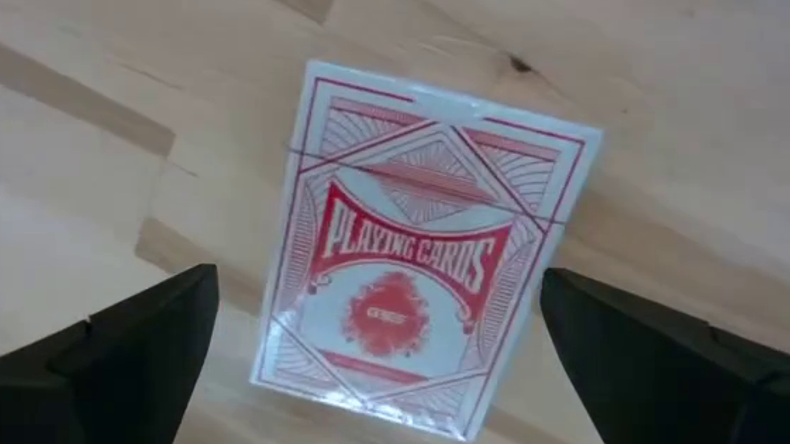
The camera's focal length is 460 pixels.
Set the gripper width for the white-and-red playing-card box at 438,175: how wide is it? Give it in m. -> 0.063 metres
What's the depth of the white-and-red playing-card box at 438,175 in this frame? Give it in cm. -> 10.4 centimetres
